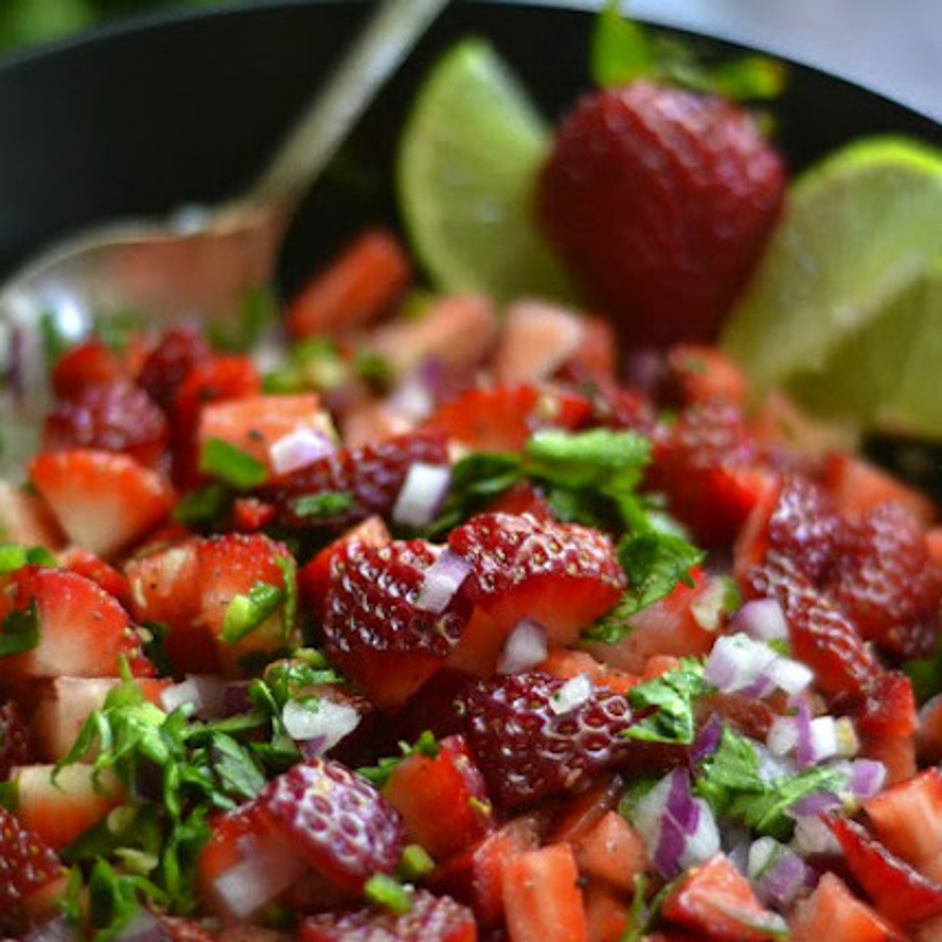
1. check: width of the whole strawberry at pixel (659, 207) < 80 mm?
Yes.
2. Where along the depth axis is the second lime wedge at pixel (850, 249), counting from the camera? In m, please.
It's 0.286 m away.
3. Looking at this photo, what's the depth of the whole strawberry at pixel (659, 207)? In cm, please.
28.7 cm from the camera.
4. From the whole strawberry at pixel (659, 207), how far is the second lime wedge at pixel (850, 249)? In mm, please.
That's roughly 25 mm.
